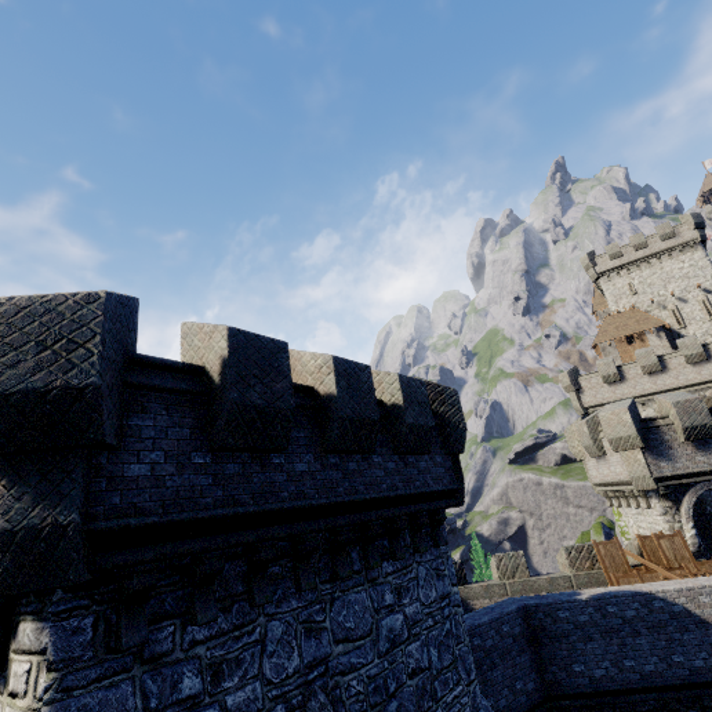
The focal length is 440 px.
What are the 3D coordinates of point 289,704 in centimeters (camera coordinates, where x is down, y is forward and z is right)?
(509, 684, -103)

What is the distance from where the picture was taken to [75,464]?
4.76 metres

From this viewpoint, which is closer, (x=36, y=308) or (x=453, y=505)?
(x=36, y=308)

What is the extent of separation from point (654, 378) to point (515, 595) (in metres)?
26.9

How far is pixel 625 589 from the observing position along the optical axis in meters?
16.6

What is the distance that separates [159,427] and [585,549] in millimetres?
20749

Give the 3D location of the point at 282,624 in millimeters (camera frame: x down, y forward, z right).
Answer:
(4147, 7128, -1191)

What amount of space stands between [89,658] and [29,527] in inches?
64.5

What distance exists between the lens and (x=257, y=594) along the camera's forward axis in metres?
6.71

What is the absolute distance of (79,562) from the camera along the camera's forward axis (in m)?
4.59

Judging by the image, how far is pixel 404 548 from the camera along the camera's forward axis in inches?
412

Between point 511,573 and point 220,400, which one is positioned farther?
point 511,573

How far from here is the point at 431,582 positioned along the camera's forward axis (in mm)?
10917

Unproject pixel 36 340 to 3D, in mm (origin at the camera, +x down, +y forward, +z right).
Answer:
(-179, 4788, -3653)

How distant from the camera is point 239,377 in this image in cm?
649

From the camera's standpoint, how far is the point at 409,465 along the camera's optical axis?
10761mm

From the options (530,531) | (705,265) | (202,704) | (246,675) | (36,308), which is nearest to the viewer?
(36,308)

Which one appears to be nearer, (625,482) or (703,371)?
(625,482)

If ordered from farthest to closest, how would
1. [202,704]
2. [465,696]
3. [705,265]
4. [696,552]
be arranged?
[705,265] → [696,552] → [465,696] → [202,704]

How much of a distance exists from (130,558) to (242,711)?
286cm

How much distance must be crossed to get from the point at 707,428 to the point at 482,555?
53969 millimetres

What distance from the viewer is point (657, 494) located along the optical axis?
70.0 feet

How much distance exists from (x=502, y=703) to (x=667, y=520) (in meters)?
11.8
